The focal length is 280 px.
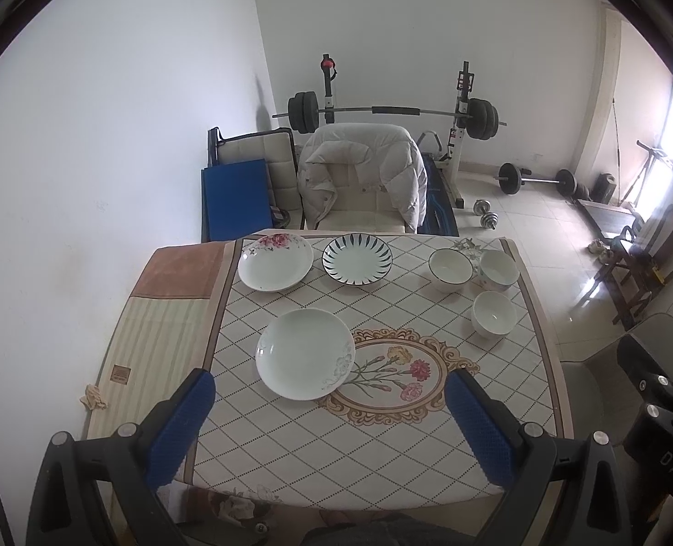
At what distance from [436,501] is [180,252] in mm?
965

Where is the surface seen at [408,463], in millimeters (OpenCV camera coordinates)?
(136, 347, 416)

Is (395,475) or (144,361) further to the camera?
(144,361)

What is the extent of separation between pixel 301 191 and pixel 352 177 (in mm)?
258

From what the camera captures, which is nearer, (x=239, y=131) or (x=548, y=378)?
(x=548, y=378)

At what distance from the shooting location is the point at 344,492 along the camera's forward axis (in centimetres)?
39.1

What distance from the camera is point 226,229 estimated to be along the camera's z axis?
3.823 ft

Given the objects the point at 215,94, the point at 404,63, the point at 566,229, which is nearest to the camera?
the point at 215,94

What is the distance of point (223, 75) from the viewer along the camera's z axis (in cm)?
115.4

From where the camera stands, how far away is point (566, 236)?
5.732 feet

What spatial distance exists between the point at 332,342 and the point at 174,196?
0.843 m

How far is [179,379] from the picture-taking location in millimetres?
547

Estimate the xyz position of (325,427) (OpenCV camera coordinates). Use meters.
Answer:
(-0.018, 0.293, 0.476)

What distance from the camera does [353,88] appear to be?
1.860m

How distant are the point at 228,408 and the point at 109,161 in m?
0.758

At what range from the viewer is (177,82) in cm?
80.1

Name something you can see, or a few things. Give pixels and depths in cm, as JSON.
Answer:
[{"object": "flower medallion", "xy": [395, 375], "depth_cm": 53.4}]

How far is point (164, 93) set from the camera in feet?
2.447
